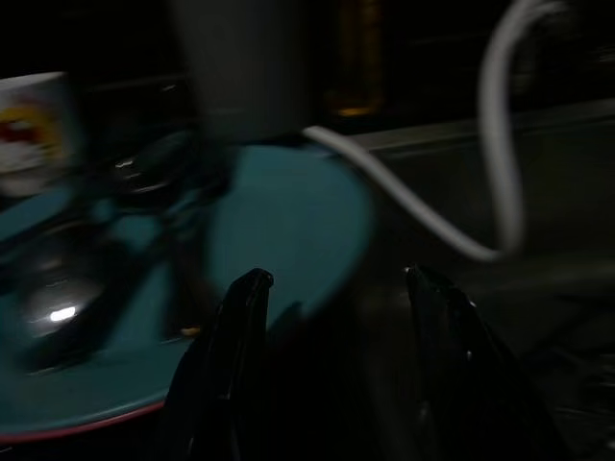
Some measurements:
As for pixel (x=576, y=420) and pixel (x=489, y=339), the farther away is pixel (x=576, y=420).
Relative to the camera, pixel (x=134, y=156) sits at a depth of 27.7 centimetres.
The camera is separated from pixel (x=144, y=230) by 22.5 centimetres.
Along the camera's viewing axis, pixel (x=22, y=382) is 13.4 centimetres out.
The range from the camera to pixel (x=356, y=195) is 20.7 centimetres.
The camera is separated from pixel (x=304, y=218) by 21.3 centimetres.
